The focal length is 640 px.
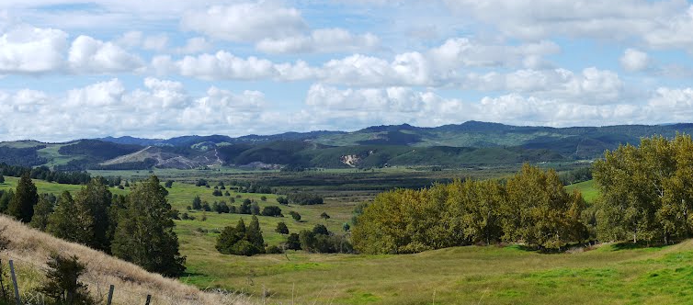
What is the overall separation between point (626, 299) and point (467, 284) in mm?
13244

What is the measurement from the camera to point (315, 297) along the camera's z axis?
52.9 metres

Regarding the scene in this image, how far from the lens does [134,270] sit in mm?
43403

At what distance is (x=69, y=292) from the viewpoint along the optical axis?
59.1 feet

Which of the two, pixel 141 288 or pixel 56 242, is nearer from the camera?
pixel 141 288

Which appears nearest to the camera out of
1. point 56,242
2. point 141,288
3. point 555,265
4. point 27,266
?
point 27,266

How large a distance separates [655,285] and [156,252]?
52899 millimetres

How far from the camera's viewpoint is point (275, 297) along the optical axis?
53819mm

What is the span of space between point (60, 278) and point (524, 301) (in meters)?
35.0

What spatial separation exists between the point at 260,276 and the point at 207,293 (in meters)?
35.2

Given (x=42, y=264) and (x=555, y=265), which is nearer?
(x=42, y=264)

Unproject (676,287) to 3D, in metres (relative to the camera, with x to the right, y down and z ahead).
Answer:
(22.80, 9.29, 42.92)

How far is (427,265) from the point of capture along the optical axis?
3044 inches

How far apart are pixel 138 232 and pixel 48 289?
60.2 metres

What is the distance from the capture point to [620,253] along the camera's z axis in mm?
74558

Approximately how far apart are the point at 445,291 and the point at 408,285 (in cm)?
749

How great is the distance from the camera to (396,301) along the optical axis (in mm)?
49765

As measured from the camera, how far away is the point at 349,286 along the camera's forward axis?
61.0 meters

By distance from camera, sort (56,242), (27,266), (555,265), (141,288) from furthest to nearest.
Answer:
1. (555,265)
2. (56,242)
3. (141,288)
4. (27,266)

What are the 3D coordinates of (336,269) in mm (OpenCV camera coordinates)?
(-1126, 14180, 77551)

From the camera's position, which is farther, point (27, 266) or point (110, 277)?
point (110, 277)

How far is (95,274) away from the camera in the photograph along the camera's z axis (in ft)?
115

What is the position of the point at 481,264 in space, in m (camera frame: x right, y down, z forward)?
(16.63, 13.78, 78.12)
